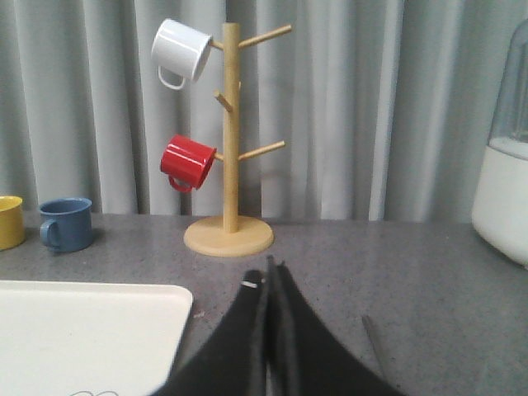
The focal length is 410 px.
pre-approach end effector alignment for the slim metal handle at (374, 341): 4.6 inches to the right, 9.4 inches down
fingertip plane to the slim metal handle at (374, 341): 10.2 inches
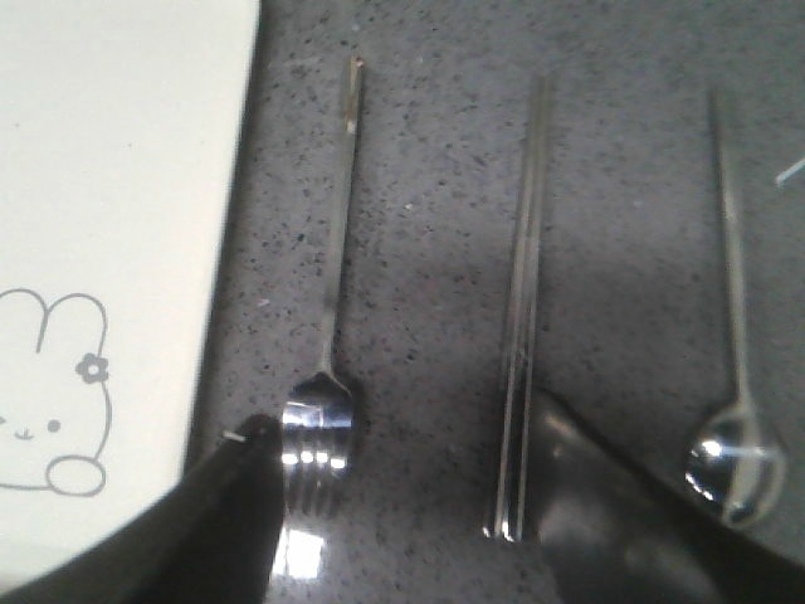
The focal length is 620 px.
pre-approach end effector alignment for the tray at (113, 190): 4.7 inches to the left, 0.8 inches up
fingertip plane to the tray at (113, 190): 5.9 inches
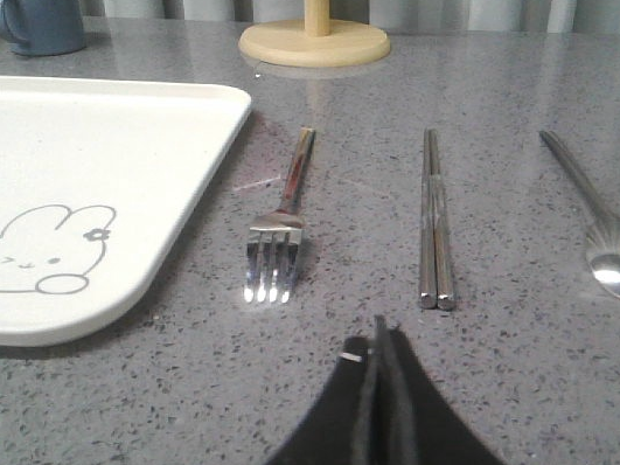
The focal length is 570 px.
fingertip plane to the long-handled spoon at (608, 228): 6.9 inches
